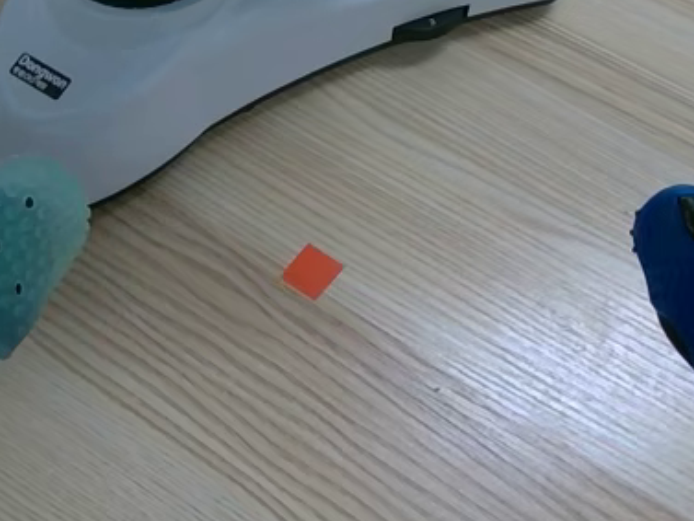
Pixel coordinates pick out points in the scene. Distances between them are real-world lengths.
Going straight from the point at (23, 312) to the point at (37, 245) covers 1.0 centimetres.
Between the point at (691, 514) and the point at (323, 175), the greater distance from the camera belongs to the point at (323, 175).
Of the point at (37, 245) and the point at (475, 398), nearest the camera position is the point at (37, 245).
